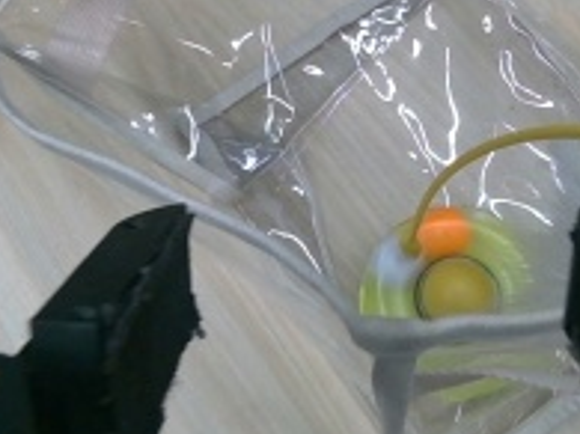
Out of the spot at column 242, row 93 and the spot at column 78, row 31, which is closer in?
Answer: spot at column 78, row 31
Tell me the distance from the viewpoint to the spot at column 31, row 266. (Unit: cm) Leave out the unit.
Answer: 35.9
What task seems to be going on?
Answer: Handling a clear bag and a round object, perhaps packing or unpacking.
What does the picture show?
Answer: A clear plastic bag with grey edging lies on a pale wood-look surface between dark gripper fingers, with a round yellow-green object at its right side.
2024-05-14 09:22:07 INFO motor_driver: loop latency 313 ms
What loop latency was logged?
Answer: 313 ms
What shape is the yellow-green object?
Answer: It is round, like a disc.
